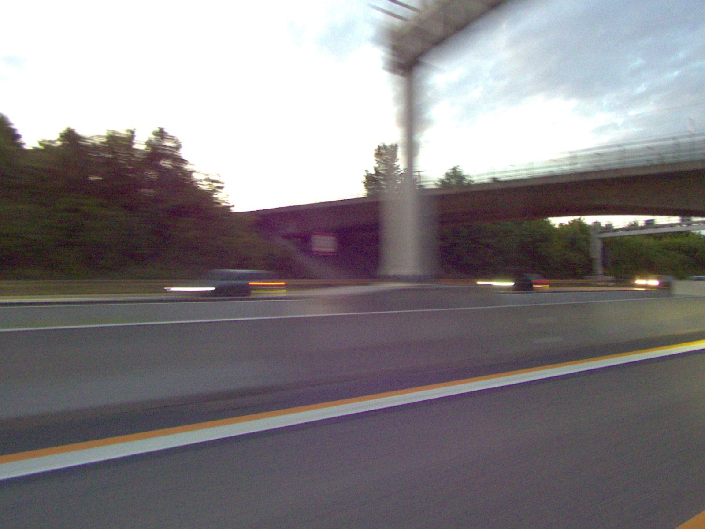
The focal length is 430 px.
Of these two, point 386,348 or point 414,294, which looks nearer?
point 386,348

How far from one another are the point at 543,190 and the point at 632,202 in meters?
5.14

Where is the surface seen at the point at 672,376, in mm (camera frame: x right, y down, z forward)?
(4519, 1525, 6376)

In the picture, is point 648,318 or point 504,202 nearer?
point 648,318

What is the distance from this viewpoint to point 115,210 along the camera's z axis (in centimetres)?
3161

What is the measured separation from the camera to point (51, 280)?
27.1 meters

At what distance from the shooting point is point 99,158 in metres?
31.0

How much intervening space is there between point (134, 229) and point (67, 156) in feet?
23.6

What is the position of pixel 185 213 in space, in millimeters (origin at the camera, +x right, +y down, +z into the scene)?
(-13940, -4064, 35597)

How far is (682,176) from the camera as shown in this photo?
85.1 ft

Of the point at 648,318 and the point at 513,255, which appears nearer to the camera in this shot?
the point at 648,318

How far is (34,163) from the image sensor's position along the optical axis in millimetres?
32094

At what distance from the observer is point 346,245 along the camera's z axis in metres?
46.8

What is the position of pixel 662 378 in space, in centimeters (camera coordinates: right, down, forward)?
(428, 152, 621)

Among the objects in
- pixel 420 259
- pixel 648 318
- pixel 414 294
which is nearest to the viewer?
pixel 414 294

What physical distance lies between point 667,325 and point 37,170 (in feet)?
123

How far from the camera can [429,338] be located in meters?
6.65

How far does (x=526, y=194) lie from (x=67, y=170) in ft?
108

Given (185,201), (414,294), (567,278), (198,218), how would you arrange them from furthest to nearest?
(567,278) → (198,218) → (185,201) → (414,294)

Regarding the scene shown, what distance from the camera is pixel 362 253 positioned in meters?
47.7

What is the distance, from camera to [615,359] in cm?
748

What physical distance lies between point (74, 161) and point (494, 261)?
134 feet

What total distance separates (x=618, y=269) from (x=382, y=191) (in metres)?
43.5
